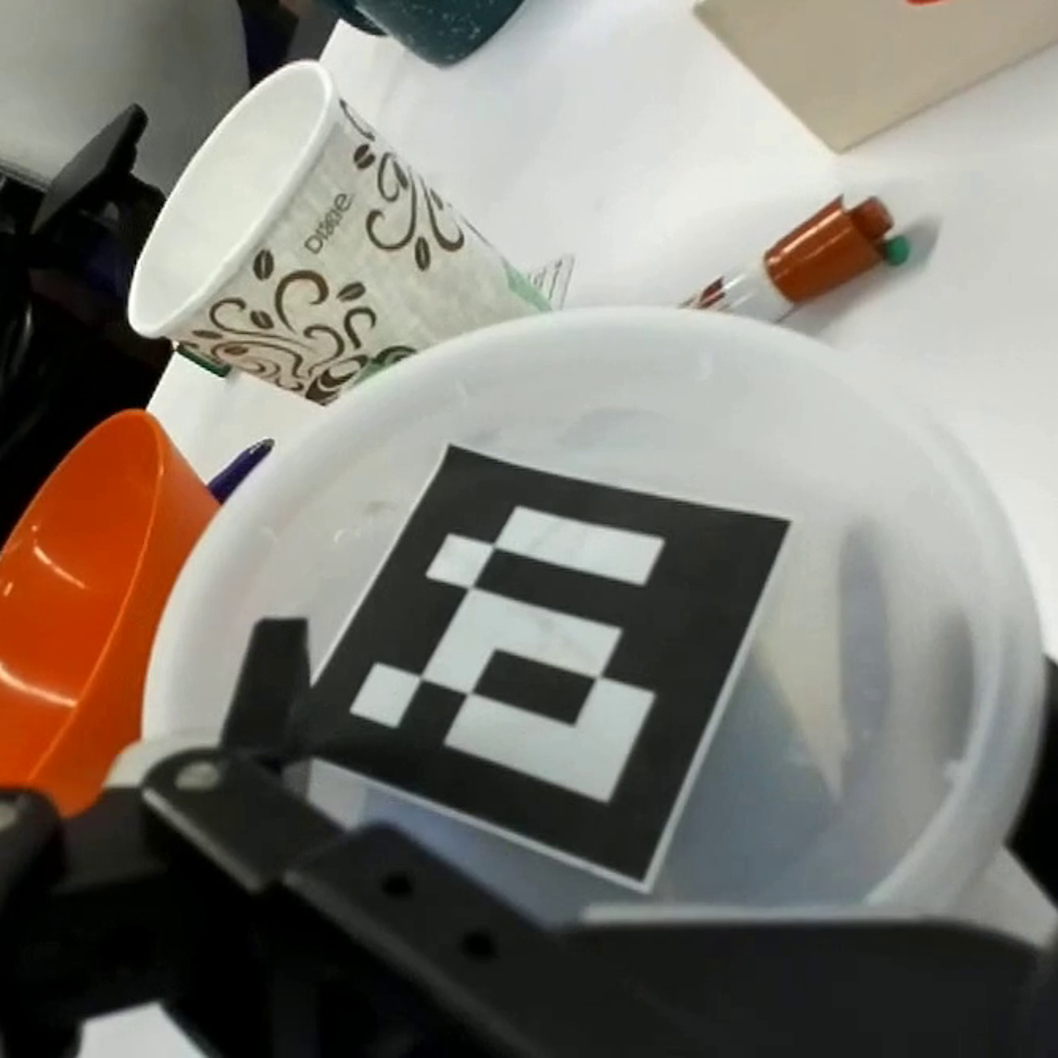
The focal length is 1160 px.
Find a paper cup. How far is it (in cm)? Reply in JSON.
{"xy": [319, 268], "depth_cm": 30.3}
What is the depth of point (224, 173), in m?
0.354
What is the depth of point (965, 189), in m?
0.268
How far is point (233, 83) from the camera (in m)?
1.583
